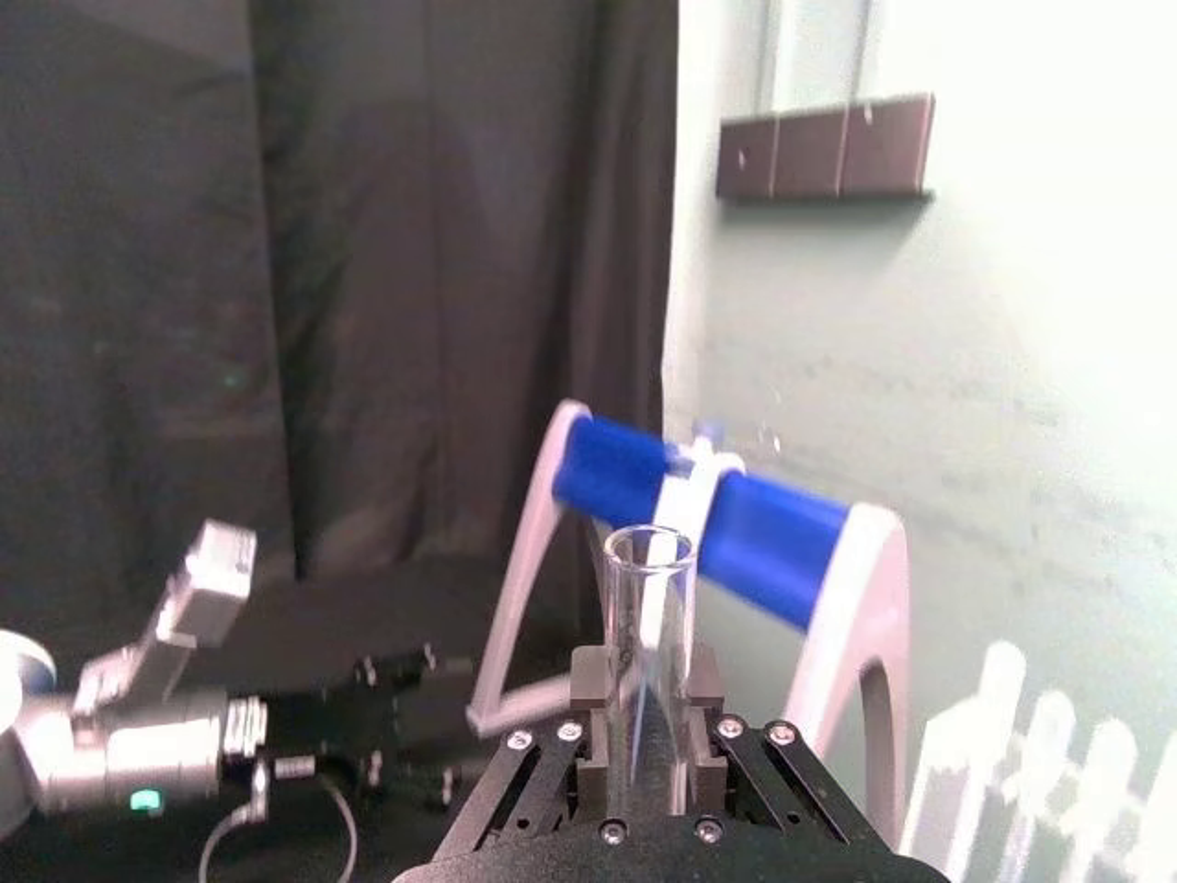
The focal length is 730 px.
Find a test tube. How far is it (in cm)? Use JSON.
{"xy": [648, 663], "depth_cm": 13.9}
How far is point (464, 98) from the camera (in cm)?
79.4
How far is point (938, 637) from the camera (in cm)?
76.9
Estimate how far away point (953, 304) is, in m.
0.709
